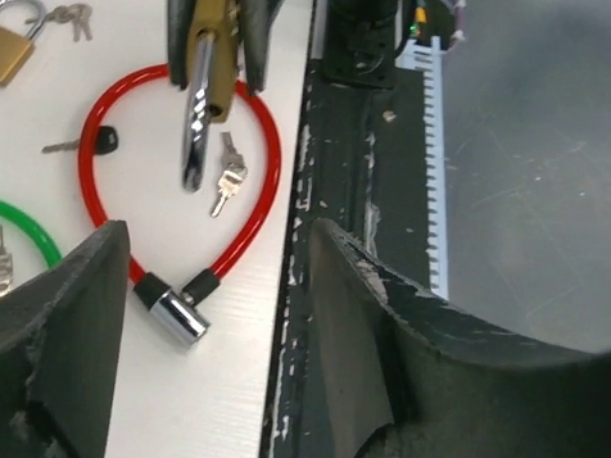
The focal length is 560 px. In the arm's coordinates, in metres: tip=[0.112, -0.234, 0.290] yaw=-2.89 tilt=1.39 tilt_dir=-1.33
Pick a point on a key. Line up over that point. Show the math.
Key: at (107, 145)
Going straight down, the gripper lands at: (197, 378)
Gap right in the picture: about -0.080 m
Gap up in the picture: about 0.183 m
Picture right, in the arm's axes = (cos(yaw), sin(yaw)) = (cos(-2.89), sin(-2.89)) = (-0.969, -0.249)
Picture up, in the arm's axes = (-sin(yaw), cos(yaw)) = (0.249, -0.969)
Move = gap right * picture right + gap up * picture up = -0.080 * (-0.969, -0.249) + 0.183 * (0.249, -0.969) = (0.123, -0.157) m
Goal = tip + move = (0.112, -0.234) + (0.123, -0.157) = (0.235, -0.391) m
Length of the move = sqrt(0.123^2 + (-0.157)^2) = 0.199 m
Already lined up (within 0.02 m)? 0.199 >= 0.02, so no
